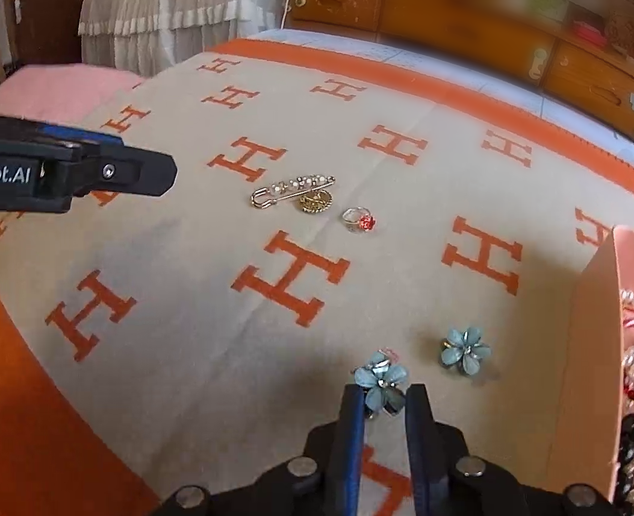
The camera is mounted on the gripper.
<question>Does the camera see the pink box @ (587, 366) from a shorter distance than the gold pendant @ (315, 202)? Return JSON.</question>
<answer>{"result": true}</answer>
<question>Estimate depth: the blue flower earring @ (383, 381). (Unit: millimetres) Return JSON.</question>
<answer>{"result_mm": 129}</answer>
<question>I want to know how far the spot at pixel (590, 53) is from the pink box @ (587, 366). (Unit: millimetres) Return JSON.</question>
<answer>{"result_mm": 933}</answer>
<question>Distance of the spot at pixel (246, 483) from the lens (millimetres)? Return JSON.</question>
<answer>{"result_mm": 118}</answer>
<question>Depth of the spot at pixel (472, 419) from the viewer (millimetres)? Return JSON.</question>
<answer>{"result_mm": 132}</answer>
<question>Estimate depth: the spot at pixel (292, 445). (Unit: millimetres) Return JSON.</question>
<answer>{"result_mm": 128}</answer>
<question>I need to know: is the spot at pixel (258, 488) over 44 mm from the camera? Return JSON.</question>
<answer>{"result": true}</answer>
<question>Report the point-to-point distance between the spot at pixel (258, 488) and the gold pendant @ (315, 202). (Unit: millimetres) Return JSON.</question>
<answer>{"result_mm": 174}</answer>
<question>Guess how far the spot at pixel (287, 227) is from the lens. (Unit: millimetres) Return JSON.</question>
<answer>{"result_mm": 208}</answer>
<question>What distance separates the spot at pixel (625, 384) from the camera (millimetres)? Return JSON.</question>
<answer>{"result_mm": 116}</answer>
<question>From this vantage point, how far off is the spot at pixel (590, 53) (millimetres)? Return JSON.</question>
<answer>{"result_mm": 623}</answer>
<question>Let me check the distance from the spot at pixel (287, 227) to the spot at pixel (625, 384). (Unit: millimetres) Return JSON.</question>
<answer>{"result_mm": 194}</answer>
